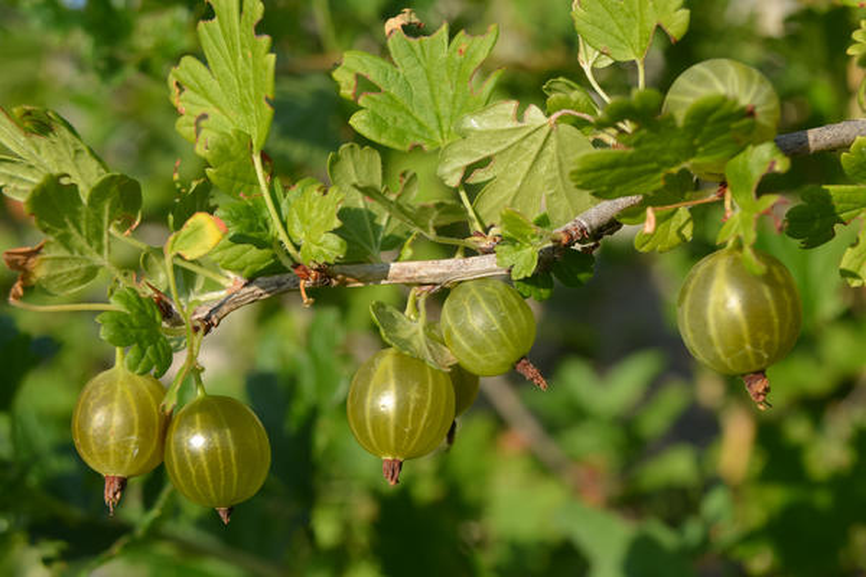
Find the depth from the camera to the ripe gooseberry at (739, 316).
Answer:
16.0 centimeters.
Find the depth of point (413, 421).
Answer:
17.5 centimeters.
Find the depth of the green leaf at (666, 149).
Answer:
15.7 centimeters.
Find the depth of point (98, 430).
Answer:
17.7 centimeters.
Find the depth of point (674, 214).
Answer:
17.2 centimeters.
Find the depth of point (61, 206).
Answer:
16.7 centimeters.
